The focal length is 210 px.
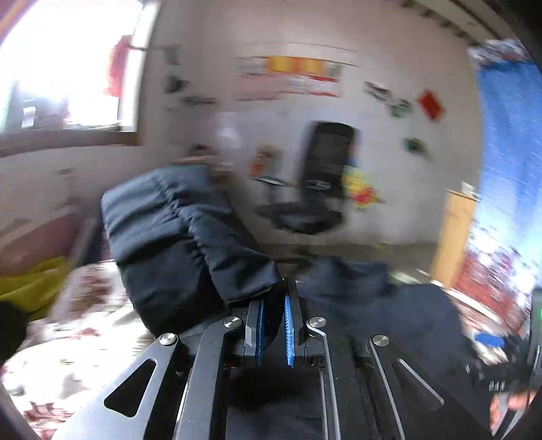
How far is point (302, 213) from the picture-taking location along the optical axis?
41.36 inches

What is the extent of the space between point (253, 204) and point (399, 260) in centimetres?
141.1

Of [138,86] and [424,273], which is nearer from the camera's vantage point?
[138,86]

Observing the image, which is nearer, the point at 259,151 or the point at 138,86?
the point at 138,86

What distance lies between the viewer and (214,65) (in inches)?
57.14

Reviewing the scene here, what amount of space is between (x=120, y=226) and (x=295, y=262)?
4.091 feet

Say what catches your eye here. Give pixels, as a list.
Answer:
- yellow cloth (30, 284)
- blue hanging (507, 135)
- window (64, 64)

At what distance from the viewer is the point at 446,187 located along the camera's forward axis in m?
1.71

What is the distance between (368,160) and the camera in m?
1.71

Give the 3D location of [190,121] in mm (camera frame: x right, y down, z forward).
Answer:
(-725, -949, 1578)

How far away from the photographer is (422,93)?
1.43m

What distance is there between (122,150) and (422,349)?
130.5cm

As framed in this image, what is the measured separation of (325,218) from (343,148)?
1.281ft

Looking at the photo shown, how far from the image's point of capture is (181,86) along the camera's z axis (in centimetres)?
128.9

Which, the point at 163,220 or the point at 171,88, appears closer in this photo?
the point at 163,220

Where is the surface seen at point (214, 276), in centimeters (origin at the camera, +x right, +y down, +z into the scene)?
(-2.5, 2.1, 8.6)

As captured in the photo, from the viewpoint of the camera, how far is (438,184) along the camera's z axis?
1.71m

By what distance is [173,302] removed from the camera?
0.09 meters
